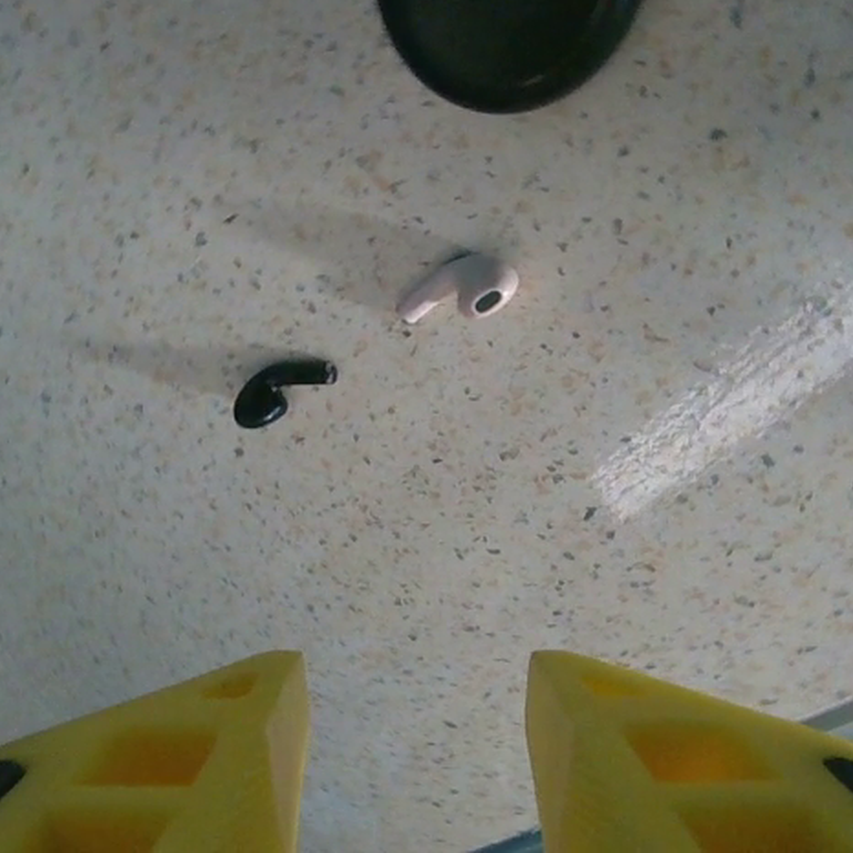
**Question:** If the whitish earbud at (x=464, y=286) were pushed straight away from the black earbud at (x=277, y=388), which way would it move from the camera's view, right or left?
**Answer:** Right.

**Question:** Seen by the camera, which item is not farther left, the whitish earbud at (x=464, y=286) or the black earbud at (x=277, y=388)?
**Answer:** The whitish earbud.

